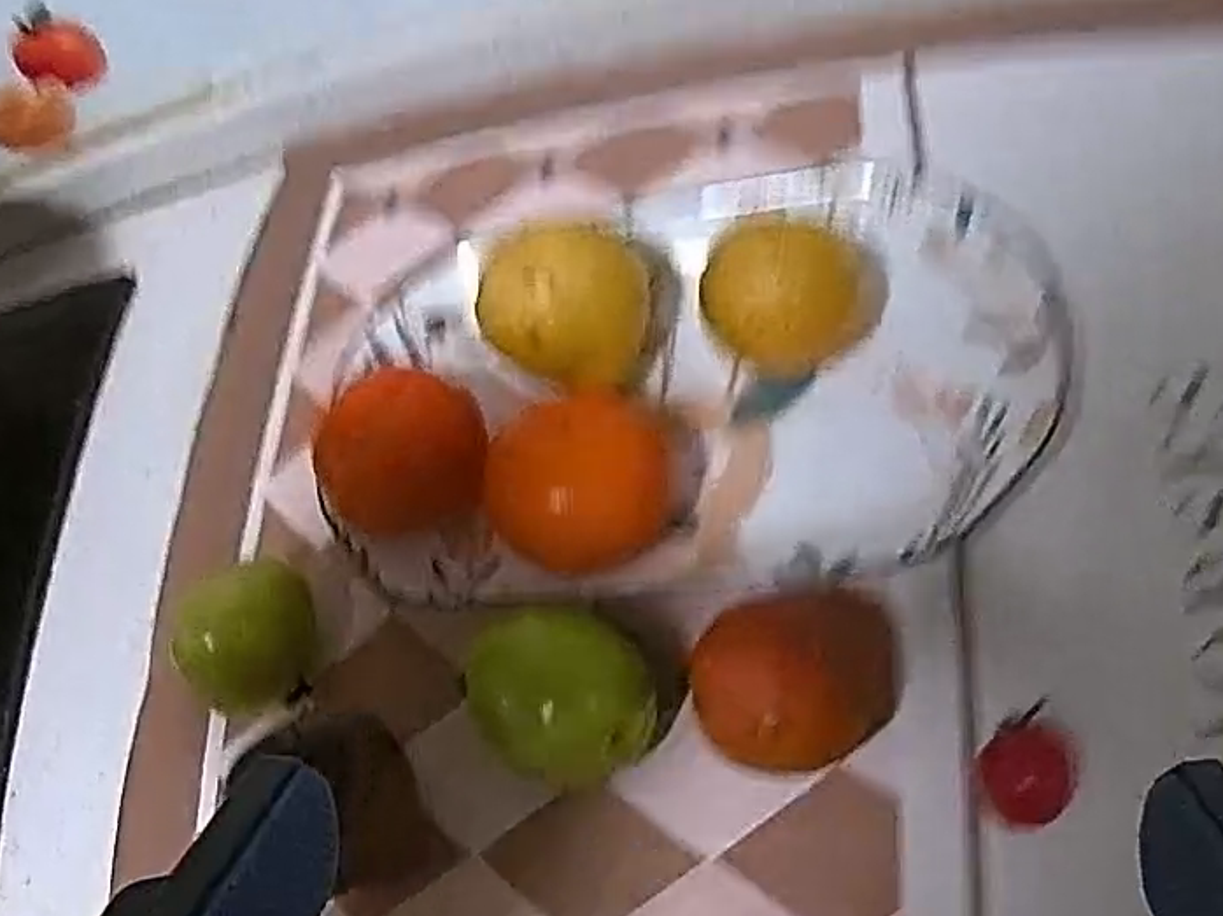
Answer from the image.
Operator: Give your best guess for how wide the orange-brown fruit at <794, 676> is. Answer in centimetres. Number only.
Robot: 5.0
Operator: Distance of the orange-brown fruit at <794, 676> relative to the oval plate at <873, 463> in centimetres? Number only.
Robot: 9.5
